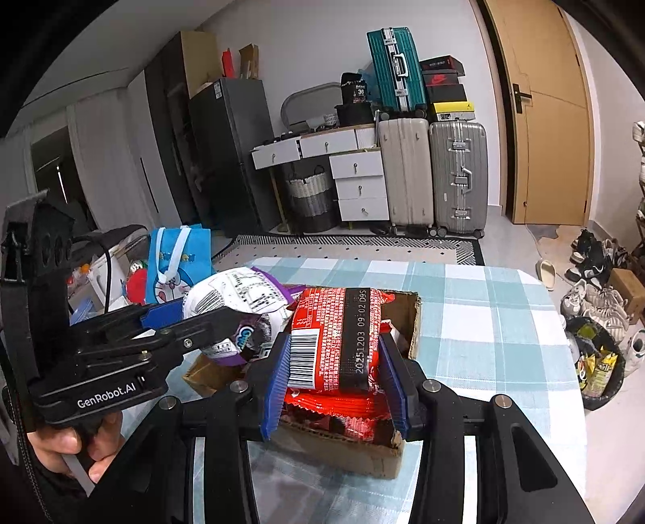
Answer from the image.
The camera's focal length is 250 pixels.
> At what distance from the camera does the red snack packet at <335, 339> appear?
12.0 cm
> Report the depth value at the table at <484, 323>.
34.9 cm
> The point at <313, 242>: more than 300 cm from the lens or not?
no
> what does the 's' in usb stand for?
serial
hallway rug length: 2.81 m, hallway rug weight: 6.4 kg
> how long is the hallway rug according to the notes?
2.81 m
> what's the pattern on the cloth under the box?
it has a light blue and white checkered pattern.
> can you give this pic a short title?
gripper over a box of snacks
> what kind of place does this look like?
a room in a home
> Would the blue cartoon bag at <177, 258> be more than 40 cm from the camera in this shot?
yes
